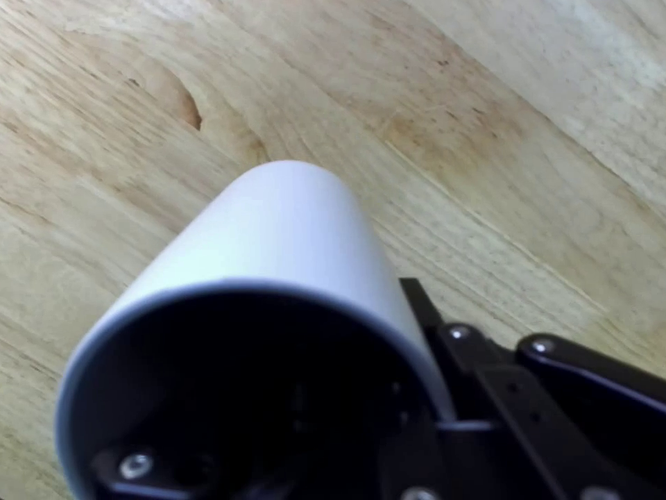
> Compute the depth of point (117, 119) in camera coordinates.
0.246 m.
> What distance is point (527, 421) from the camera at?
0.090 m.
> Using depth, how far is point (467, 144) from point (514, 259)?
0.064 m.
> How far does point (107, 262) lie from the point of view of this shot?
0.268 m.
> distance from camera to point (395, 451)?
0.079 m.
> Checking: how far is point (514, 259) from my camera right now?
0.263 m.
